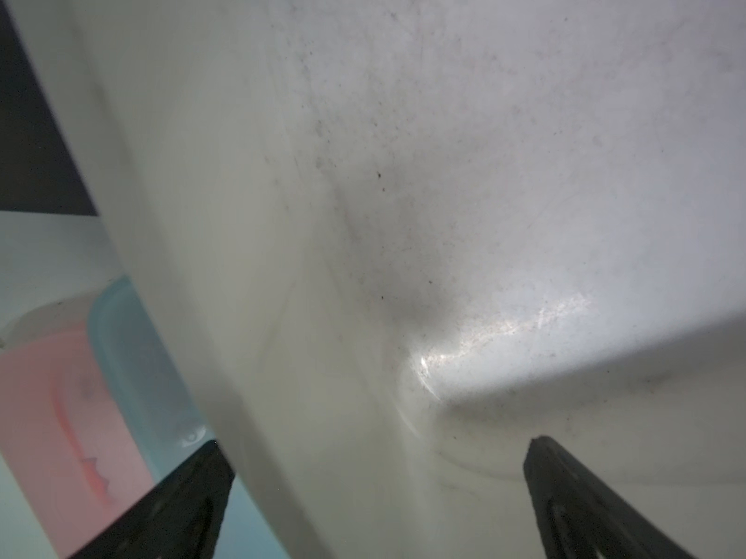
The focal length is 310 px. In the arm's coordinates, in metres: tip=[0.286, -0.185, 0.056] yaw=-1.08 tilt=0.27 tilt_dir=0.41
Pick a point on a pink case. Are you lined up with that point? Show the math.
Pink case: at (45, 404)
Spot straight below the gripper: (380, 375)
Offset right in the image ≈ -0.144 m
Offset up in the image ≈ -0.008 m
Image right, in the arm's axes = (cos(yaw), sin(yaw)) = (cos(-1.08), sin(-1.08)) = (0.471, -0.882)
Image up, in the arm's axes = (-sin(yaw), cos(yaw)) = (0.882, 0.471)
Move = offset right × image right + offset up × image up = -0.144 × (0.471, -0.882) + (-0.008) × (0.882, 0.471) = (-0.075, 0.123) m
Target = tip + move = (0.286, -0.185) + (-0.075, 0.123) = (0.211, -0.062) m
Distance to move = √((-0.075)² + 0.123²) = 0.144 m
Lined up (within 0.02 m)? 0.144 ≥ 0.02, so no
